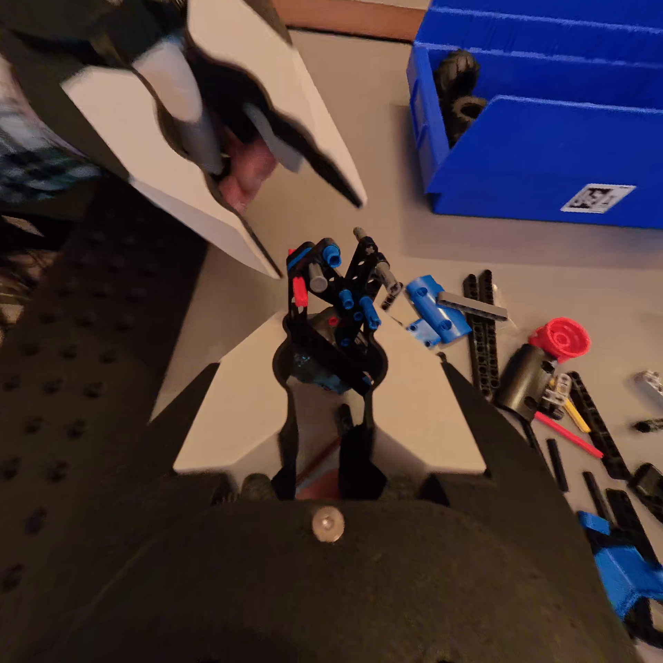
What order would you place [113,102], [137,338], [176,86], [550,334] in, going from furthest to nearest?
[550,334]
[137,338]
[176,86]
[113,102]

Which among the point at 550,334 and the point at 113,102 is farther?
the point at 550,334

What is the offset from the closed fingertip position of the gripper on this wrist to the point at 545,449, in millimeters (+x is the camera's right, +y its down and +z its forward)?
(143, 94, 34)

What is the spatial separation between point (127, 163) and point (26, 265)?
0.324 meters

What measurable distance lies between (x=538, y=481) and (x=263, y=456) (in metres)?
0.061

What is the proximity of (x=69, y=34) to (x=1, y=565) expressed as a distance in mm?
226

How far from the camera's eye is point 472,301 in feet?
0.690

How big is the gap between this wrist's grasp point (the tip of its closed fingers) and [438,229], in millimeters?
168

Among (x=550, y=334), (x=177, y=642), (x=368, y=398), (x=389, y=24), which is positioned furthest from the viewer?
(x=389, y=24)

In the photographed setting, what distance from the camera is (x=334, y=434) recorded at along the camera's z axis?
0.182 metres

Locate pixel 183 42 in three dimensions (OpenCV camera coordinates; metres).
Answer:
(-0.063, -0.123, 0.119)

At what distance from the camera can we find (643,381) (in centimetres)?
20.3

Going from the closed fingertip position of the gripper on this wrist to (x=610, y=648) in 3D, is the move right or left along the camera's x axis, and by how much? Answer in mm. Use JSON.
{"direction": "right", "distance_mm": 40}

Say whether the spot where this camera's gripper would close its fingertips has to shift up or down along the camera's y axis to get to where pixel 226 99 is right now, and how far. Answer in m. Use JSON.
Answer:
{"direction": "up", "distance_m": 0.093}

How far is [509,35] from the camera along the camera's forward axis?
28.8 cm

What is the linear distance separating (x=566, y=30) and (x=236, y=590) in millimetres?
493

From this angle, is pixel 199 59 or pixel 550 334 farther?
pixel 550 334

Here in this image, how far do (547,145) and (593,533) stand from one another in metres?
0.253

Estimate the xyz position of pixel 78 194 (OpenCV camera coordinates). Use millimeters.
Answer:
(-282, -152, 310)

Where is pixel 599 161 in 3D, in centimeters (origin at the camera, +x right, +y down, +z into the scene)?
(20.1, -12.8, 20.8)

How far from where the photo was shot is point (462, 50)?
28.1 cm

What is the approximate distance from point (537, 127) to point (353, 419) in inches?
9.06

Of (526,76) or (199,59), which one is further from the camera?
(526,76)

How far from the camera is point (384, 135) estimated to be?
314 mm

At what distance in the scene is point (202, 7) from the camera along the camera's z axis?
0.106 m

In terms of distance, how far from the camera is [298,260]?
0.106 meters

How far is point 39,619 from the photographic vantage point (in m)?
0.125
